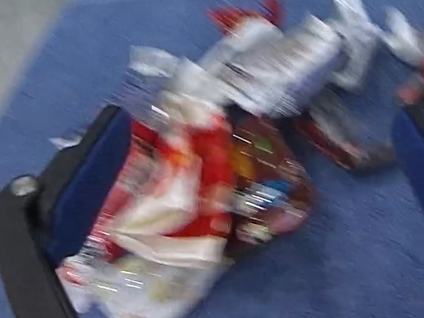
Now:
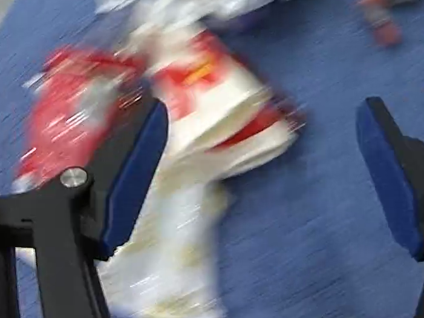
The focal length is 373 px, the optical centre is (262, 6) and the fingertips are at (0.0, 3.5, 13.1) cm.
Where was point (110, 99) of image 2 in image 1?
[140, 171]
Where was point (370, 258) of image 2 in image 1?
out of view
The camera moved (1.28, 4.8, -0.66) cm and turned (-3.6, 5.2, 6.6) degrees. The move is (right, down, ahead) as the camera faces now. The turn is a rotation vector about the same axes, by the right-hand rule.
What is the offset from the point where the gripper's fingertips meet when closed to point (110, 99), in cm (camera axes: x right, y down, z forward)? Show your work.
Match in image 1: (140, 171)
Lens distortion: too large to triangulate
Depth ≈ 21.9 cm
Right of the camera ≈ -9.7 cm
Down from the camera ≈ 6.0 cm
From the fingertips = (right, down, depth) - fingertips = (-9.7, 6.0, 21.9) - (0.0, 3.5, 13.1) = (-9.7, 2.5, 8.8) cm
Would the fingertips close on that exact spot? no
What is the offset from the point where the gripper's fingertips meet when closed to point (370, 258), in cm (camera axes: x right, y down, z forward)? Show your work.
Match in image 1: out of view, so can't triangulate
Depth ≈ 16.7 cm
Right of the camera ≈ 6.0 cm
Down from the camera ≈ 14.1 cm
From the fingertips = (right, down, depth) - fingertips = (6.0, 14.1, 16.7) - (0.0, 3.5, 13.1) = (6.0, 10.6, 3.6) cm
Would the fingertips close on that exact spot? no
